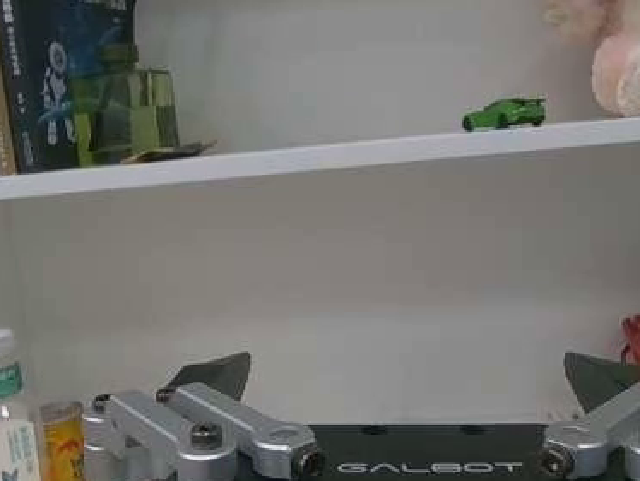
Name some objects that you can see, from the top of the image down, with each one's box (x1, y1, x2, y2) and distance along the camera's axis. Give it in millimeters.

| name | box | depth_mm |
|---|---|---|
| green glass bottle | [70, 45, 180, 166] | 661 |
| green toy car | [462, 98, 546, 132] | 543 |

